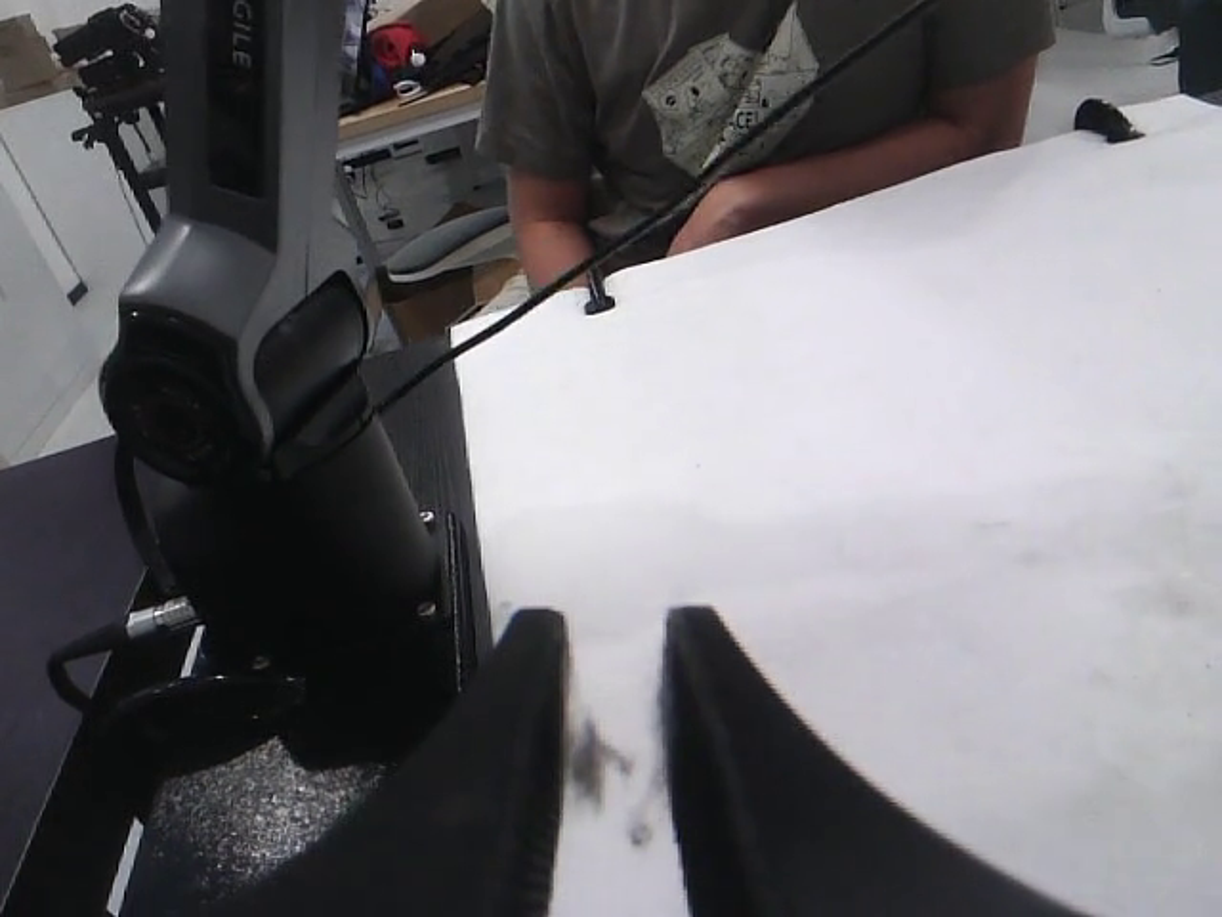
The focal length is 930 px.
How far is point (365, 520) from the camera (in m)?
0.38
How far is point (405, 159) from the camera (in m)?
3.95
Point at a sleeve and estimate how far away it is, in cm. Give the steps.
Location: (537, 125)
Opposite edges: (487, 89), (590, 89)
Size in the image = 590 - 487 = 103 px
Real size ≈ 9.1 cm
Depth = focal length · real size / size in the image = 930 · 9.1 / 103 = 82.2 cm
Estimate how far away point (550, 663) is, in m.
0.10
